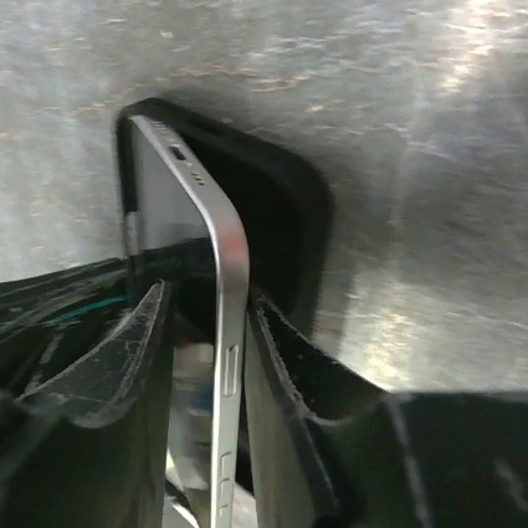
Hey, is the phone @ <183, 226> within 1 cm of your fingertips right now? no
